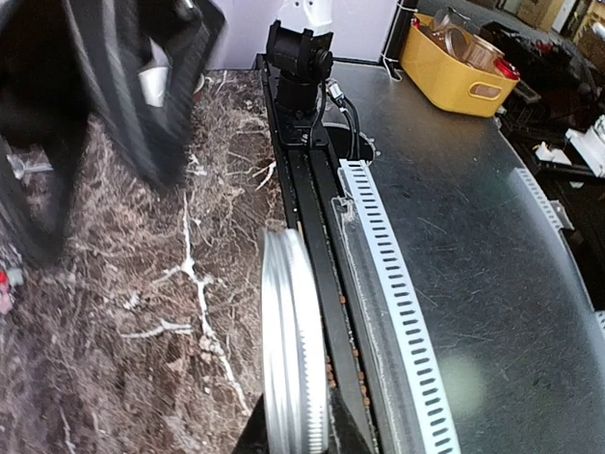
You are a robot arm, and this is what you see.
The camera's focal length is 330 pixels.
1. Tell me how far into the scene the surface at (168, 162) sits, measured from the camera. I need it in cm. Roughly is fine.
7 cm
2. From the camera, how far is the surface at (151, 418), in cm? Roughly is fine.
23 cm
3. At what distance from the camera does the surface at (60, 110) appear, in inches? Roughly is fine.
4 in
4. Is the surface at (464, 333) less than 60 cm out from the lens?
yes
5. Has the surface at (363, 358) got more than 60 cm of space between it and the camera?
no
